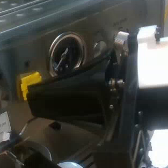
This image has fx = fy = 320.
Q: Measure how far the metal holder located at (29, 149) and the spot at pixel (161, 111) are from each other. Measure in millimetres.
A: roughly 145 millimetres
Q: Tell me if the metal holder located at (29, 149) is farther away than the spot at pixel (155, 20). Return a boolean.
A: false
Q: Measure how far the spot at pixel (100, 91) and the spot at pixel (6, 50) are from each other. Measure in millimetres.
A: roughly 80 millimetres
Q: If you measured straight from the spot at pixel (140, 17) to the spot at pixel (155, 20) with a ruler, what would you get in millimetres?
A: roughly 32 millimetres
Q: Tell which is farther away: the spot at pixel (140, 17) or the spot at pixel (161, 111).
A: the spot at pixel (140, 17)
Q: what is distance between the spot at pixel (72, 58) and the spot at pixel (52, 96)
Measure in millimetres.
A: roughly 69 millimetres
Q: Work out how far the spot at pixel (6, 50) is from the camera's viewpoint. Measure in millimetres.
A: roughly 246 millimetres
